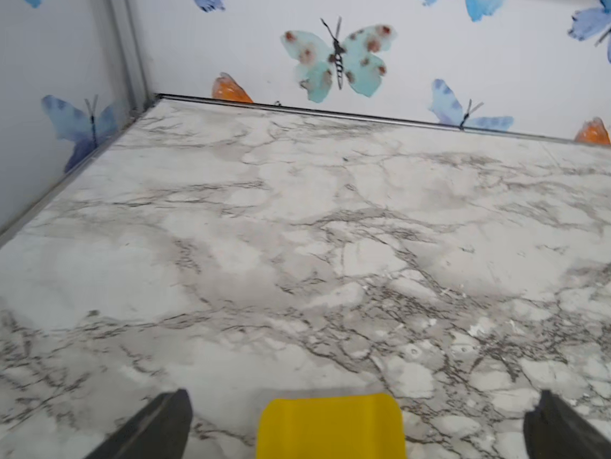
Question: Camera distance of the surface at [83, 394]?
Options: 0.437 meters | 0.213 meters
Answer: 0.213 meters

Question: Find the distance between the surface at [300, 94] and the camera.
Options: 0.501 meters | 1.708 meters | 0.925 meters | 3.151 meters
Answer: 0.501 meters

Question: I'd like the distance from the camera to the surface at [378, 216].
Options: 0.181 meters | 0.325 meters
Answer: 0.325 meters

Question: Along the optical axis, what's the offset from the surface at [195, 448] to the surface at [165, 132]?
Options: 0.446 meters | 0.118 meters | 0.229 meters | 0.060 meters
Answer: 0.229 meters

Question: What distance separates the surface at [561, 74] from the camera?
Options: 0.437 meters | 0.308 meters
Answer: 0.437 meters

